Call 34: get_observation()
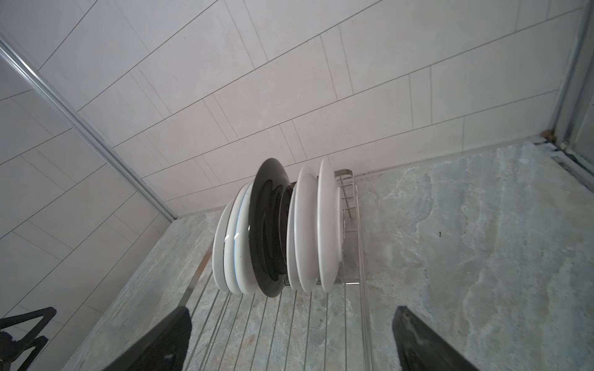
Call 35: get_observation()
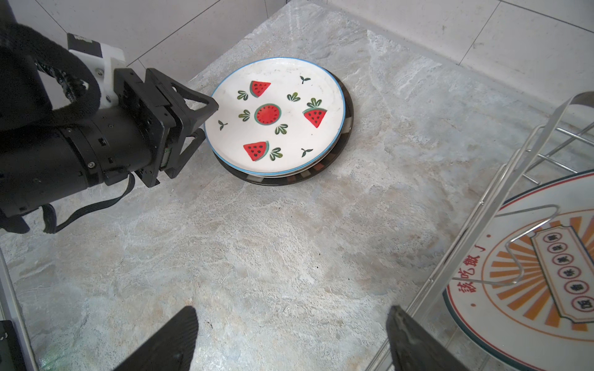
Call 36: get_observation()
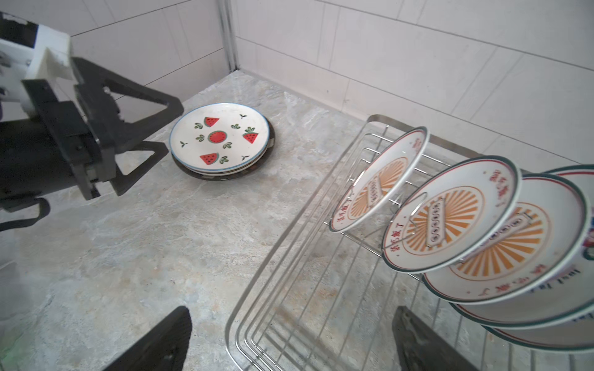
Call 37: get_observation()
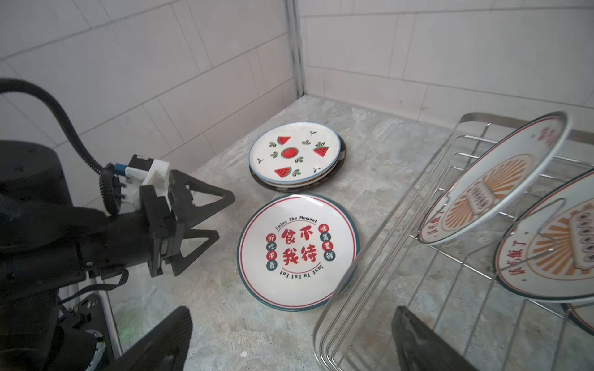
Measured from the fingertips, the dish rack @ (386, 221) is 0.314 m away.
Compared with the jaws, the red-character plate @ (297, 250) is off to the right.
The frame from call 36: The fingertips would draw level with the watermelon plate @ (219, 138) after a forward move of 0.405 m.
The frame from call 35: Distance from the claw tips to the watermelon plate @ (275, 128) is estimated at 0.260 m.
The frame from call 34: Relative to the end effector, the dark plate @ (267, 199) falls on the left.
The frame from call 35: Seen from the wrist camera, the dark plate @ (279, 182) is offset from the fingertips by 0.006 m to the left.
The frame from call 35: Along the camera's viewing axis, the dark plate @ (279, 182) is 0.281 m out.
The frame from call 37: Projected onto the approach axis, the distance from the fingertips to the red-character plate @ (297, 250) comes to 0.209 m.
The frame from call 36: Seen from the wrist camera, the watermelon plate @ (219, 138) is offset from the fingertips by 0.142 m to the left.
